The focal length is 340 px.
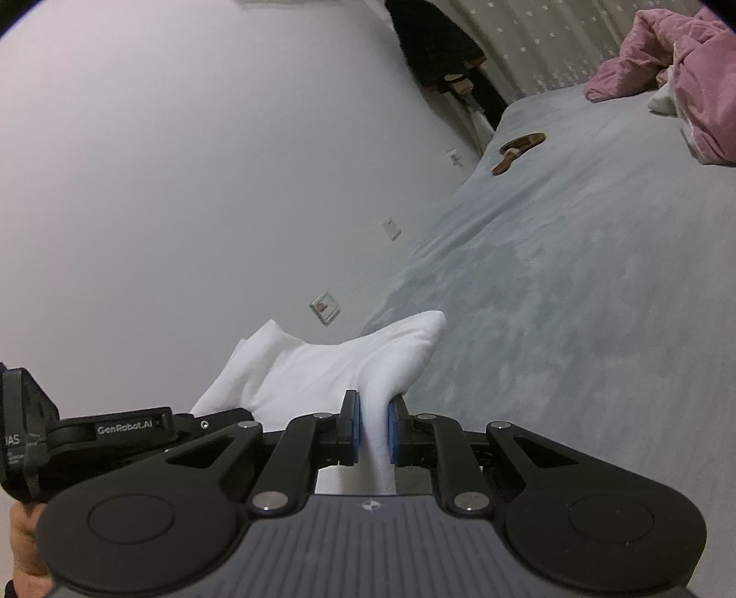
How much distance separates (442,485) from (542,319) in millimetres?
243

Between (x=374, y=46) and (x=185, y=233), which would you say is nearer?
(x=185, y=233)

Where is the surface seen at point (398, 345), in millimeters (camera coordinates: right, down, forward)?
(13, 13, 161)

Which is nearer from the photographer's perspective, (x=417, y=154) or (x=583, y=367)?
(x=583, y=367)

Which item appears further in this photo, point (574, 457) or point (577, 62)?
point (577, 62)

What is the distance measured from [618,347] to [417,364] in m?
0.158

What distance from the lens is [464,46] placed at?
1.519m

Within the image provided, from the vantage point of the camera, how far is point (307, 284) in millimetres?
1153

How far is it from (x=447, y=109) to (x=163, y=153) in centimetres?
190.5

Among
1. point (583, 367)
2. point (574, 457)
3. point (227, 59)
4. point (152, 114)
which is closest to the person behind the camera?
point (574, 457)

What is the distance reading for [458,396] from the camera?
10.24 inches

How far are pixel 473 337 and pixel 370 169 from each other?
133.5 cm

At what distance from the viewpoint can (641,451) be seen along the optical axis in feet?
0.439

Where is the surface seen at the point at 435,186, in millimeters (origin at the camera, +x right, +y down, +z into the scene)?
(350, -706, 1756)

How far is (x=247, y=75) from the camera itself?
41.68 inches

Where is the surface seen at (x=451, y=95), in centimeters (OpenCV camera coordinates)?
(56.1, -153.3, 197.6)

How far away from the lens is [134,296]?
2.547ft

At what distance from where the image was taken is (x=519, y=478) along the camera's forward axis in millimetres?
62

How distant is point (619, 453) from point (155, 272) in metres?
1.027

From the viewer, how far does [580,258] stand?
0.954ft

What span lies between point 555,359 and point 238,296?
0.940 meters

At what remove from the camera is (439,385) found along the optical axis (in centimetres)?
28.3

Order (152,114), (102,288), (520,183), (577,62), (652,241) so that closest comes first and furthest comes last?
(652,241)
(520,183)
(102,288)
(152,114)
(577,62)
